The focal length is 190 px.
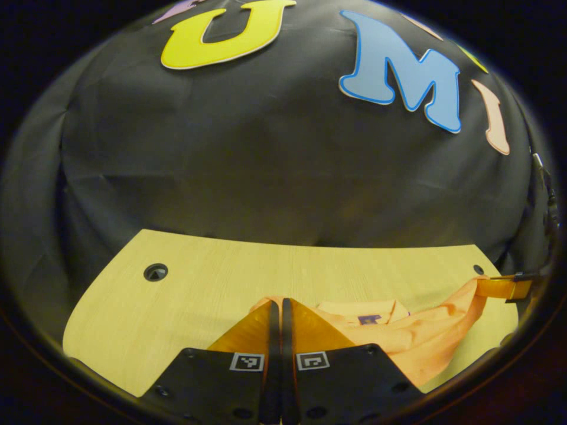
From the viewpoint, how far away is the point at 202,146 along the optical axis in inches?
12.62

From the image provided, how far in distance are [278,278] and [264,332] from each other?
10.04 inches

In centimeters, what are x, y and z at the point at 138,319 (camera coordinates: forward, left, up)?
(18.4, 22.9, -19.2)

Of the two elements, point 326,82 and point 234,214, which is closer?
point 326,82

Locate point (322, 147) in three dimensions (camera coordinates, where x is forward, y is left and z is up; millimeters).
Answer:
(323, -71, 136)

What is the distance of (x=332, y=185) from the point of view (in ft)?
1.185

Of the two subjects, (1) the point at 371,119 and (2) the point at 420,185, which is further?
(2) the point at 420,185

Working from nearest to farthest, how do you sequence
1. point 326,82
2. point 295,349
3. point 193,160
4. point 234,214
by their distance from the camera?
point 295,349
point 326,82
point 193,160
point 234,214

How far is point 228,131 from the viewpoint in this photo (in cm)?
30.9

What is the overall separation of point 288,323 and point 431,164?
1.464 feet

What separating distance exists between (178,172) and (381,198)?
43.8cm

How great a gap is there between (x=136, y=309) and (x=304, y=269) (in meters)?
0.335

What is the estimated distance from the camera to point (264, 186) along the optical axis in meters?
0.365

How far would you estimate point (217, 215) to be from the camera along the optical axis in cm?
39.8

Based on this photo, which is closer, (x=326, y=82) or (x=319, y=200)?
(x=326, y=82)

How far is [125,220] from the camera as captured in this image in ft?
1.316

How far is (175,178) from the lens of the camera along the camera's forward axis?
0.351m

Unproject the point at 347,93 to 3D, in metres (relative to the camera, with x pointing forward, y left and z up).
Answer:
(0.264, -0.117, 0.245)

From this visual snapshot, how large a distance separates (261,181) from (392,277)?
35.9cm

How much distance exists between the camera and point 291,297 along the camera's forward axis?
0.966ft

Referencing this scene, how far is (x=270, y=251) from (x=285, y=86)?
1.252ft

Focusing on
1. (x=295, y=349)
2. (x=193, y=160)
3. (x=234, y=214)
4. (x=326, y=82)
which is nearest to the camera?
(x=295, y=349)

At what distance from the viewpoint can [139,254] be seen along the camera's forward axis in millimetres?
332
